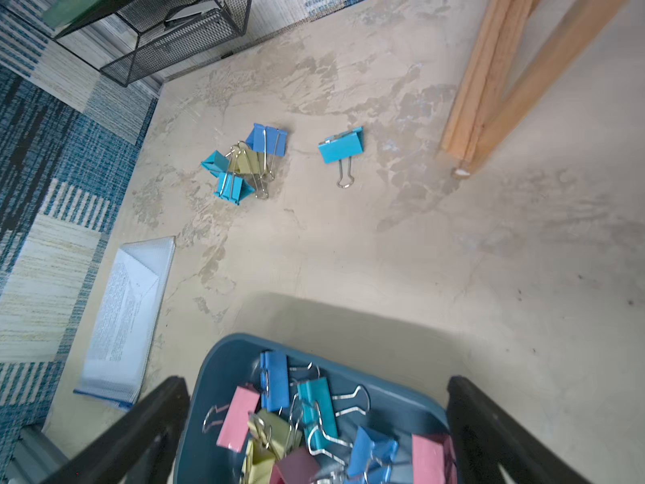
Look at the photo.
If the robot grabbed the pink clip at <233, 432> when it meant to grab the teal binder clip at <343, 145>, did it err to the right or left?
Left.

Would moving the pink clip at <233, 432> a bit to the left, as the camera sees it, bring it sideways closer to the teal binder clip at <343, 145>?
No.

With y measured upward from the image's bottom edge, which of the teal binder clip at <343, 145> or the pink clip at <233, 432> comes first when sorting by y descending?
The teal binder clip.

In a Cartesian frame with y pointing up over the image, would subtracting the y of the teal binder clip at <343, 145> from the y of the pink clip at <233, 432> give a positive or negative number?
Negative.

